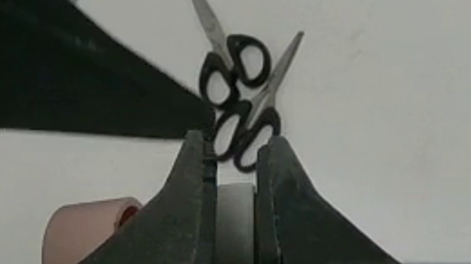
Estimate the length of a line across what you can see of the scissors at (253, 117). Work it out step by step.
Real size ≈ 9.3 cm
Opposite edges: (225, 160), (294, 56)
Apparent size = √((294 − 225)² + (160 − 56)²) = 125 px
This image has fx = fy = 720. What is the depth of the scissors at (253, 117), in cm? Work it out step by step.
Distance = focal length × real size ÷ apparent size = 720 × 9.3 ÷ 125 = 53.6 cm
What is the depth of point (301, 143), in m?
0.493
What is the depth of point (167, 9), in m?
0.651
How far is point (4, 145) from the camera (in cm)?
68.8
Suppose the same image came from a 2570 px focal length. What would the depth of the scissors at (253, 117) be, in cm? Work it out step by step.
Distance = focal length × real size ÷ apparent size = 2570 × 9.3 ÷ 125 = 191.2 cm
